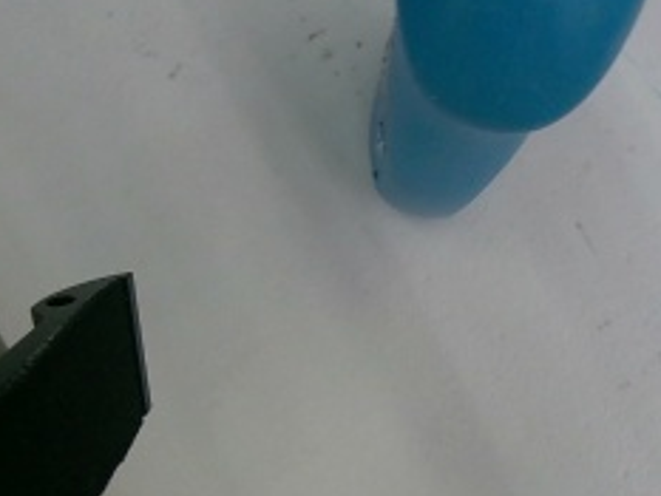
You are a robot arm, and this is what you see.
Euclidean the surface at 588,18–the surface at 151,338 (m)	0.215
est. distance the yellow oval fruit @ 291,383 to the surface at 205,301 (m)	Not in this picture.
blue bottle (x, y)	503,46
